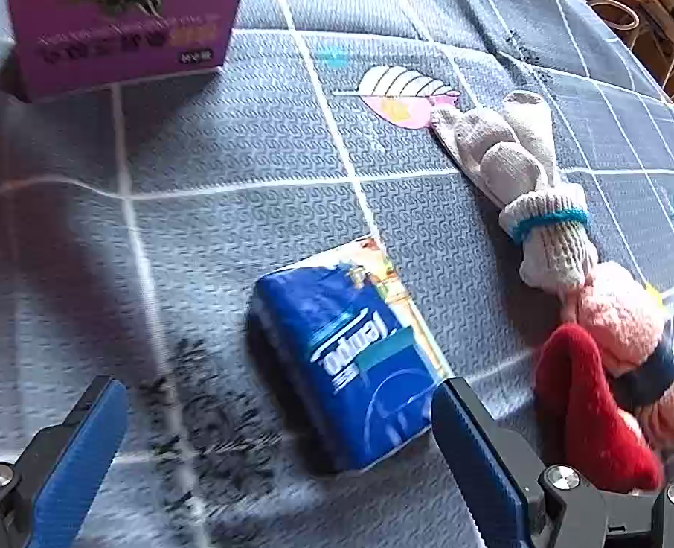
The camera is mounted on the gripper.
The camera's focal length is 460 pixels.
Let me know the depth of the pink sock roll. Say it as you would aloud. One hundred ninety-eight millimetres
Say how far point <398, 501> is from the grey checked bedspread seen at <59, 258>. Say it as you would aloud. One hundred fifty-four millimetres
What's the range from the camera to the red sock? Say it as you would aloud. One hundred seventy millimetres
